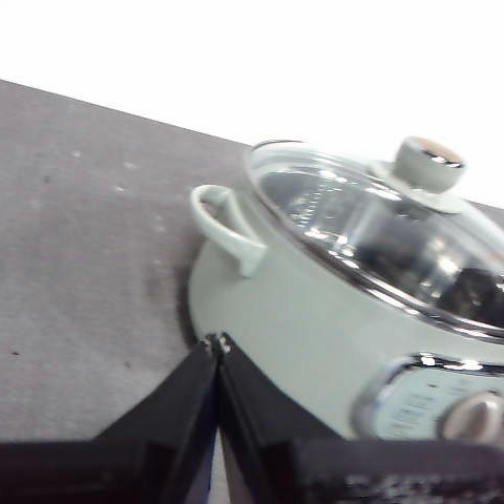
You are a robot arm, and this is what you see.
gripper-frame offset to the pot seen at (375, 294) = 8.4 cm right, 3.7 cm down, 11.3 cm forward
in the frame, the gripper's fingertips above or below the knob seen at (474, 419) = above
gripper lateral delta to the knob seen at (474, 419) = 14.5 cm right
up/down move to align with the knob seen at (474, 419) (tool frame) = 11.1 cm down
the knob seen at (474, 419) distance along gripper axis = 10.5 cm
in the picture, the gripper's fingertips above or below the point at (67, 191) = below
